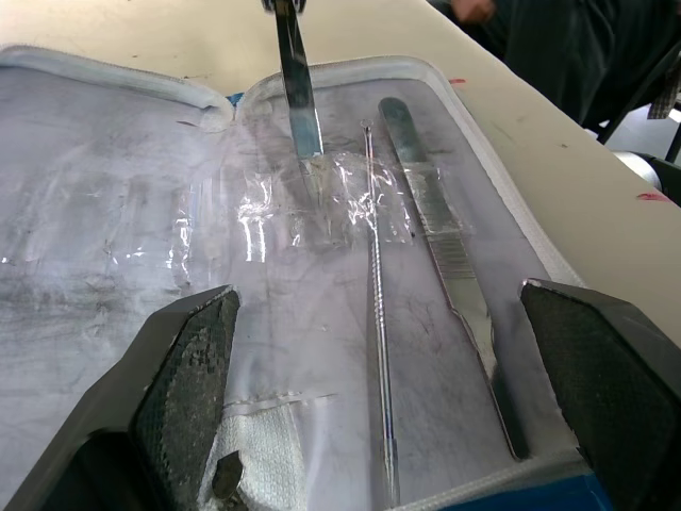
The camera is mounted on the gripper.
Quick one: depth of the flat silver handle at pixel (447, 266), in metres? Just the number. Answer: 0.110
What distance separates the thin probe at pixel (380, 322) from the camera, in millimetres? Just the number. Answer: 99
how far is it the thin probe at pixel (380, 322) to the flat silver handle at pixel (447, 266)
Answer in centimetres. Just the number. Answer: 2.5
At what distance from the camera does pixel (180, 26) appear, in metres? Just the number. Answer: 0.244
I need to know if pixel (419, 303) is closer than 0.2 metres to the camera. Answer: yes
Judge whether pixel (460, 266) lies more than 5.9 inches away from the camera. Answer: no
